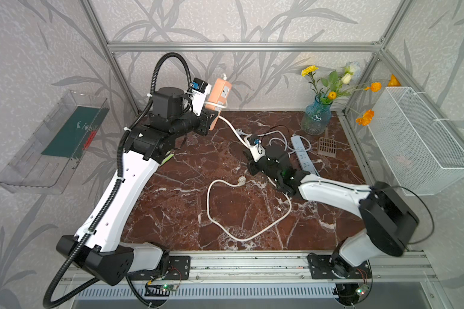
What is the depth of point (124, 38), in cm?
95.0
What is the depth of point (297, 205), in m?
0.894
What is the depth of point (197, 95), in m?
0.568
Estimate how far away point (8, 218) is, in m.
0.568
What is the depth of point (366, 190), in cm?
49.2
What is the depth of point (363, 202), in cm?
46.5
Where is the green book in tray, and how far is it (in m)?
(72, 139), 0.681 m
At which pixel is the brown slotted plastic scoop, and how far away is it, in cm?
(327, 146), 105.1 cm
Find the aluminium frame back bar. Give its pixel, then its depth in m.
(201, 47), 1.368 m
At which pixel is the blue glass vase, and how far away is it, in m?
(316, 118), 1.048 m
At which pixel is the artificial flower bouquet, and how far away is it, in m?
(328, 90), 1.023 m
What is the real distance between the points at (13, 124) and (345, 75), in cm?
115.6
